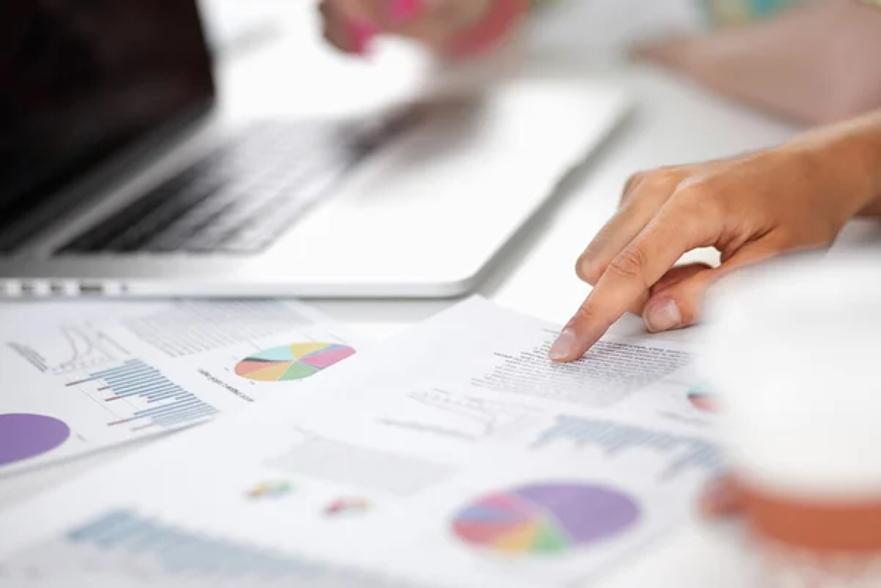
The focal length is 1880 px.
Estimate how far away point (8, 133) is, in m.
0.947
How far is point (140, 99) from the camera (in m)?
1.075
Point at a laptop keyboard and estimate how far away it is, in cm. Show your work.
Position in the image: (234, 194)
Edge pixels: (60, 250), (375, 141)
Size in the image = √((375 - 60)² + (250 - 141)²) = 333 px
Real size ≈ 17.0 cm
Depth = focal length · real size / size in the image = 1880 · 17.0 / 333 = 96.0 cm
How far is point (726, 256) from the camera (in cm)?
76.5
